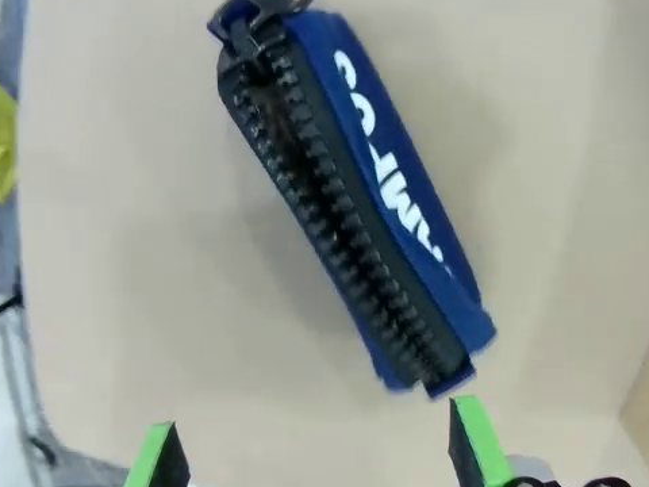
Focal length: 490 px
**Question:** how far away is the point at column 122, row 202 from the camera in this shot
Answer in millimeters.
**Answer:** 313 millimeters

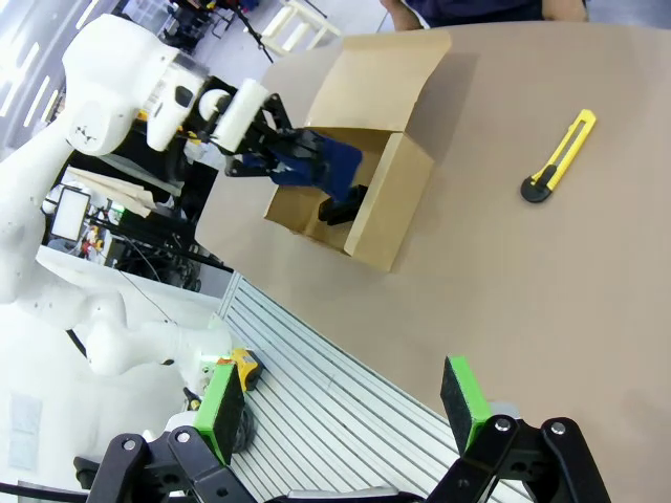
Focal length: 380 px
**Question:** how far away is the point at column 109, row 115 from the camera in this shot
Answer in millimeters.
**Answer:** 371 millimeters

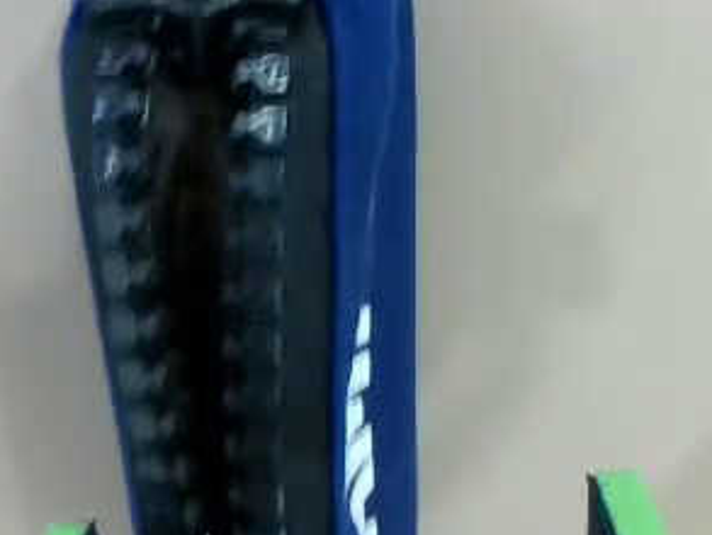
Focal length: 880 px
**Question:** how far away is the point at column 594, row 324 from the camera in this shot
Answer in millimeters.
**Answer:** 244 millimeters

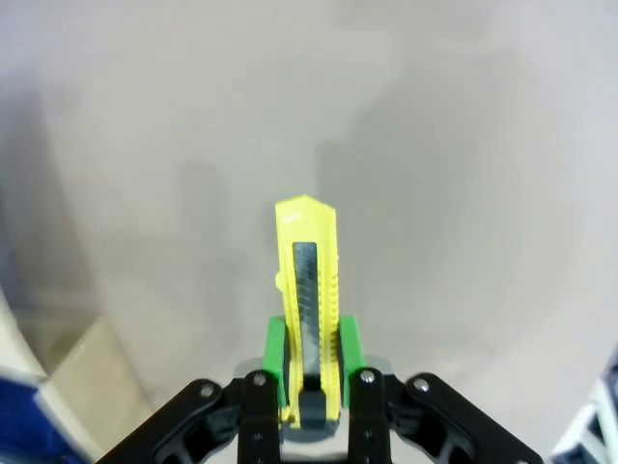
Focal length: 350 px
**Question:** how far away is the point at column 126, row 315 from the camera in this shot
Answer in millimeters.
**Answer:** 253 millimeters

